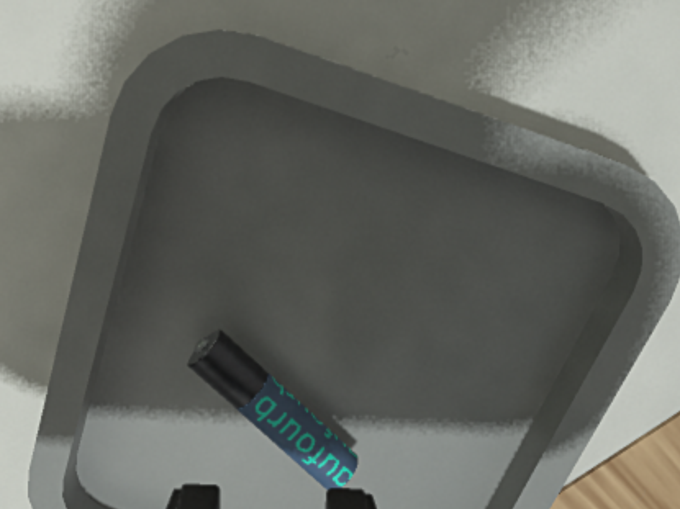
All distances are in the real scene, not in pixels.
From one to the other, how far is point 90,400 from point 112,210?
5.0cm

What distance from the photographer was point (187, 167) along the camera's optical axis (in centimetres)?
12.8

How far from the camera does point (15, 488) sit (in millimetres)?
156

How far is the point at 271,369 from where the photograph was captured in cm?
14.4

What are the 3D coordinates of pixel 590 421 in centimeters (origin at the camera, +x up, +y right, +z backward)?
(-3.6, 5.3, -14.1)

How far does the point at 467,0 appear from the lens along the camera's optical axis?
12.5 centimetres

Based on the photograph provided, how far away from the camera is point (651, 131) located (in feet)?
0.444

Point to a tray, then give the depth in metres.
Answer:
(343, 305), 0.139 metres

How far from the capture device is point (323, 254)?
13.6 centimetres

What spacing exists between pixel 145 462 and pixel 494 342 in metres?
0.086

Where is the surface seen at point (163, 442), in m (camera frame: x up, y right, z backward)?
(-0.045, -0.042, -0.148)

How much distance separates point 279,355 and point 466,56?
0.241 feet

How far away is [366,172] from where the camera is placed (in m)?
0.130

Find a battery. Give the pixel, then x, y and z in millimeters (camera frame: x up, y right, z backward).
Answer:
[272, 409], at (-33, -14, -135)

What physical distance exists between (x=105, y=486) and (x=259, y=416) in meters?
0.048

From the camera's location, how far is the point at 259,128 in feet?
0.415
